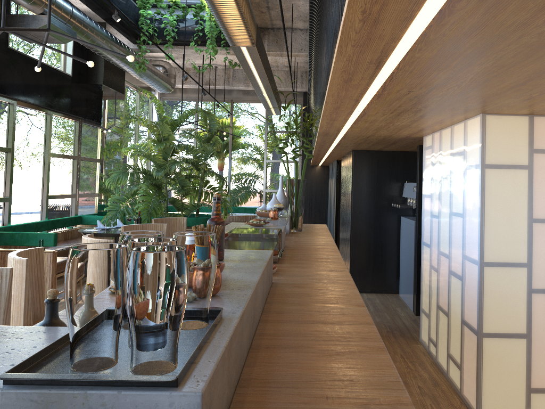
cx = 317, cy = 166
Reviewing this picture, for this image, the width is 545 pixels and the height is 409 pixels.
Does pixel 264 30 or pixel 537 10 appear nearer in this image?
pixel 537 10

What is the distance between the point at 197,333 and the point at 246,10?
1.70m

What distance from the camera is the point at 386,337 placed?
15.6 ft

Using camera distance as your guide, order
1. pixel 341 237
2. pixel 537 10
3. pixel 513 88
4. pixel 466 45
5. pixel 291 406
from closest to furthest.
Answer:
pixel 291 406 < pixel 537 10 < pixel 466 45 < pixel 513 88 < pixel 341 237

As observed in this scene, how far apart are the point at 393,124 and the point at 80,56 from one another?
6922mm

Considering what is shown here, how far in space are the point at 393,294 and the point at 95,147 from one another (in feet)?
19.7

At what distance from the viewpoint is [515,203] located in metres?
3.16

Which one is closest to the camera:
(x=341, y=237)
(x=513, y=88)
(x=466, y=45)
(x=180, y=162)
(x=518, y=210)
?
(x=466, y=45)

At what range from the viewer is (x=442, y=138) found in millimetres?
4096

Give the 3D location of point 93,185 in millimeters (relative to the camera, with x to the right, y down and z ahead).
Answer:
(-4124, 349, 8715)

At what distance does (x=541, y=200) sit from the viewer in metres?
3.16

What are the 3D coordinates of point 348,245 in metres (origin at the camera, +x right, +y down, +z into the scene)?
(0.45, 1.16, 6.94)

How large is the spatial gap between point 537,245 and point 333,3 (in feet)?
6.75

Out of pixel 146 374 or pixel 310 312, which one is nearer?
pixel 146 374

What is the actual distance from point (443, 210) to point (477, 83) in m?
1.90

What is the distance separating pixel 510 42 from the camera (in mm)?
1614

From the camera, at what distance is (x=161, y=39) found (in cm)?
850

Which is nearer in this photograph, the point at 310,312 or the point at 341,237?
the point at 310,312

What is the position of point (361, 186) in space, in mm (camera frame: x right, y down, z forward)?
(628, 284, 6727)

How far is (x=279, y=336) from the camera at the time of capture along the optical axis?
147 centimetres

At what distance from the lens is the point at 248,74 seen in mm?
3440

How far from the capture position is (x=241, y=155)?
13.0m

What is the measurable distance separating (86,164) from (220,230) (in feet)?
26.0
